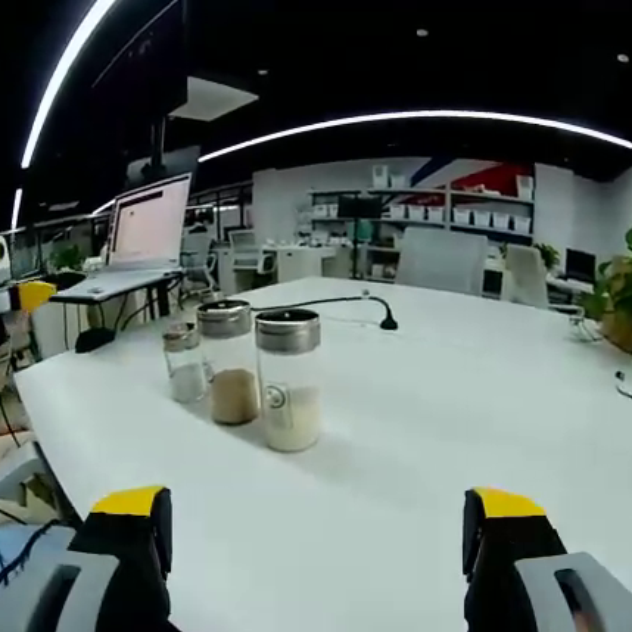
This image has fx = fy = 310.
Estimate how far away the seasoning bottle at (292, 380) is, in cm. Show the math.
Actual span ≈ 4.8 cm
Edges: (261, 380), (317, 380)
Span in pixels = 317 - 261 = 56 px
Distance = focal length × actual span / span in pixels = 310 × 4.8 / 56 = 26.6 cm
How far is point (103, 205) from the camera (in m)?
4.54
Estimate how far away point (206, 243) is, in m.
2.75
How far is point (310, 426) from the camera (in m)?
0.28
